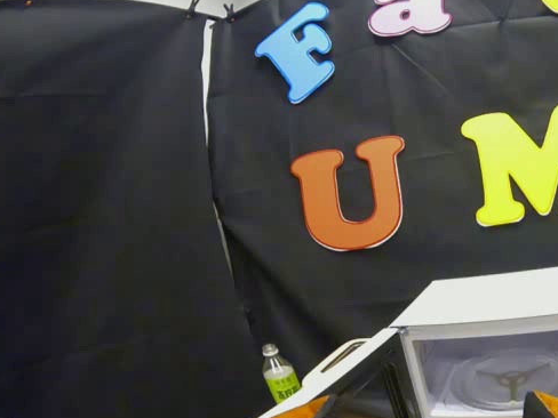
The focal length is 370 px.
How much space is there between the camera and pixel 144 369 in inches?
32.05

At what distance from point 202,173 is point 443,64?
2.271 feet

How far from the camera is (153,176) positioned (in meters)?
0.939

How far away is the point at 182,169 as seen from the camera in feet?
3.231

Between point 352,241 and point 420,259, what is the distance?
6.58 inches

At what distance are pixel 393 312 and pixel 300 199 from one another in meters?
0.389

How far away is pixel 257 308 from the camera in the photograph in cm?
98.9

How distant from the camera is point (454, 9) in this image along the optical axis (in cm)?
71.2

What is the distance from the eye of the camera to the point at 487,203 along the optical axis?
0.671 metres

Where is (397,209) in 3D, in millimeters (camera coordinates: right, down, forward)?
(262, 1, 782)

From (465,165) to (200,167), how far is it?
0.695 m

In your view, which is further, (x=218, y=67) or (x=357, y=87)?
(x=218, y=67)

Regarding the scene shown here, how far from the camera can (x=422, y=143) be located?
758 mm

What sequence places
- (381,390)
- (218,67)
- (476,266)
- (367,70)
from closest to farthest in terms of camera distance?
1. (381,390)
2. (476,266)
3. (367,70)
4. (218,67)

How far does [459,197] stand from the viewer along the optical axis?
0.707 metres

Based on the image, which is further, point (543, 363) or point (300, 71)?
point (300, 71)

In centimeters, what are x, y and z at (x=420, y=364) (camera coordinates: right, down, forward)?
(19.0, 26.2, 46.0)

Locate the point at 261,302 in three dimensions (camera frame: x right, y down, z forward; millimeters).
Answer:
(-61, 283, 988)

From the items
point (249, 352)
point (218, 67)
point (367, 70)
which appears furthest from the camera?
point (218, 67)

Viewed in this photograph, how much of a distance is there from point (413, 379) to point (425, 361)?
1.76 inches

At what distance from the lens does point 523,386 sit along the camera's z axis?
0.416 meters

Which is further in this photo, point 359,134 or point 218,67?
point 218,67

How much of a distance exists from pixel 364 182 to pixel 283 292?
38.7cm
